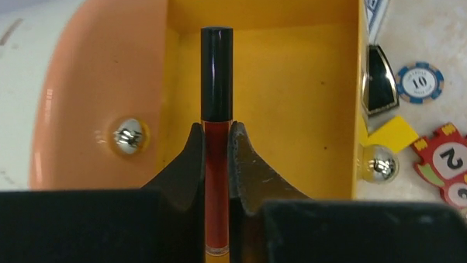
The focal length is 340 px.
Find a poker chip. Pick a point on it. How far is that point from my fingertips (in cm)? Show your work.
Where the fingertips would meet: pixel (220, 131), depth ≈ 14.9 cm
Poker chip: pixel (419, 79), depth ≈ 31.0 cm
Forward = object depth - fingertip depth = 31.0 - 14.9 = 16.1 cm
Right of the fingertips ≈ 18.5 cm
Down from the fingertips ≈ -2.7 cm
Straight-line distance = sqrt(forward^2 + right^2 + down^2) = sqrt(16.1^2 + 18.5^2 + (-2.7)^2) = 24.7 cm
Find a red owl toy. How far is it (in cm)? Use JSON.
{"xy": [455, 168], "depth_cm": 27.3}
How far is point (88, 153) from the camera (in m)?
0.168
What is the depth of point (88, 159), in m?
0.168
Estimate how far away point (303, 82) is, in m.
0.260
